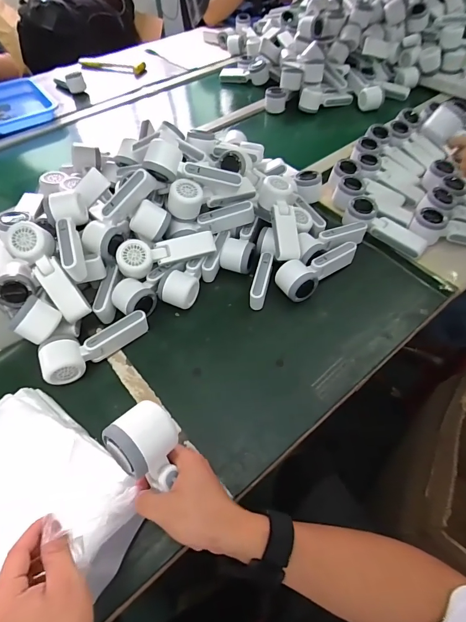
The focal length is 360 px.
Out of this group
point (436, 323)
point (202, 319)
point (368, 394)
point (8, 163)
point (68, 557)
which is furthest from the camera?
point (368, 394)

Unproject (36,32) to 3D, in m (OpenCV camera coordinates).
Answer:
(-0.826, -1.168, 1.513)

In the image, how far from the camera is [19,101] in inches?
45.56

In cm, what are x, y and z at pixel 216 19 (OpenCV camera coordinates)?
(-7.0, -121.4, 150.4)

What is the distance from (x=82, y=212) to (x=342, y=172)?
1.729ft

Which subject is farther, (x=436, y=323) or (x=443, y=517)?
(x=436, y=323)

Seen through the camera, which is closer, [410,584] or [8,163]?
[410,584]

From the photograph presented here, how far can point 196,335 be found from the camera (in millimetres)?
593

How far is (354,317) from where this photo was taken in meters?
0.634

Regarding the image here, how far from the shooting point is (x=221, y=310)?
0.623m

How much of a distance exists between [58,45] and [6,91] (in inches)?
20.54

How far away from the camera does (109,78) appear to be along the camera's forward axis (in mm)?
1278

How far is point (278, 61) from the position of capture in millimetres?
1136

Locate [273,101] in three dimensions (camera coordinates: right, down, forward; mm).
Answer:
(117, -604, 1039)

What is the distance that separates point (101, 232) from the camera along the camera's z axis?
60.7 centimetres

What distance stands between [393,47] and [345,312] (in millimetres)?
937

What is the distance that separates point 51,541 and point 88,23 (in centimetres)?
189.2

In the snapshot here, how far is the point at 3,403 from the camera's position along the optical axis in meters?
0.490

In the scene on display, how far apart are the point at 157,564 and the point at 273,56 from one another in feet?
4.338

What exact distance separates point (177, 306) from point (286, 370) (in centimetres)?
20.7

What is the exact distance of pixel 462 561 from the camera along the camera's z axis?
1.769 ft

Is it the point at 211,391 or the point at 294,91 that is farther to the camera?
the point at 294,91

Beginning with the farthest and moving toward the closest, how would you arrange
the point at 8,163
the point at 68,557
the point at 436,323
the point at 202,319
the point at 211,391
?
the point at 8,163, the point at 436,323, the point at 202,319, the point at 211,391, the point at 68,557
